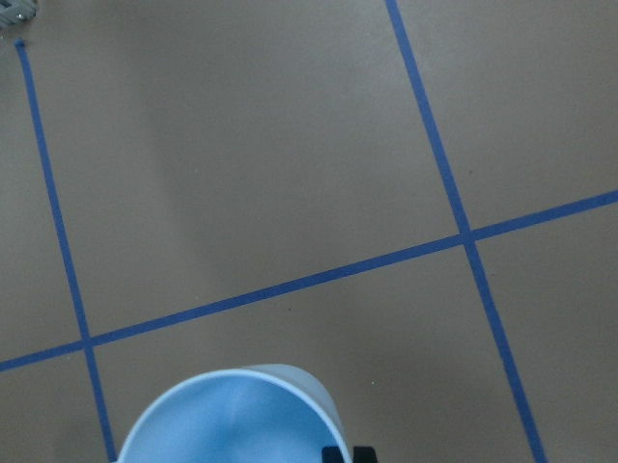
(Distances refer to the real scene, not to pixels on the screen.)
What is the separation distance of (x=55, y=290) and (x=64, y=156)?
14.4 cm

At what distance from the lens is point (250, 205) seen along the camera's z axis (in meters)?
0.437

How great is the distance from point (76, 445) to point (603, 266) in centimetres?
52.7

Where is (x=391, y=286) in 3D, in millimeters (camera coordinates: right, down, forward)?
(75, 52, 408)

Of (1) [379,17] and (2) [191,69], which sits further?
(2) [191,69]

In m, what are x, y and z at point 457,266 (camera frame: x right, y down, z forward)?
(0.133, 0.033, 0.399)

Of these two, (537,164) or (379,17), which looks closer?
(537,164)

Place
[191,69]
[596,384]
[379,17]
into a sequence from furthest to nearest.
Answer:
[191,69], [379,17], [596,384]

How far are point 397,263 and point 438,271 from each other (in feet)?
0.122

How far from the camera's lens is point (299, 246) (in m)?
0.426

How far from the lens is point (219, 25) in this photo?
18.00 inches

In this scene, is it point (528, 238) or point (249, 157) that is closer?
point (528, 238)

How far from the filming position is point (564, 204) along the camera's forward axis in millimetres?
386

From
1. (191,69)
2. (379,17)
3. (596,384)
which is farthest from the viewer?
(191,69)

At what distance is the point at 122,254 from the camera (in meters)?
0.459

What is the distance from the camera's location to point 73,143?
47.8cm

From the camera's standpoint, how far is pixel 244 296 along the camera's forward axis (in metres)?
0.432

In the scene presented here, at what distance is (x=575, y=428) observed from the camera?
373 millimetres

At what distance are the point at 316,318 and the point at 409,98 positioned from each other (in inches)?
8.83

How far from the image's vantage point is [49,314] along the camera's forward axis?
469 millimetres

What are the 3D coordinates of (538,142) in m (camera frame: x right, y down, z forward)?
(0.203, -0.078, 0.393)

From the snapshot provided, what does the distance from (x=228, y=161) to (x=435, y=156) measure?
200 millimetres

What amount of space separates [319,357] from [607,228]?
0.905 feet
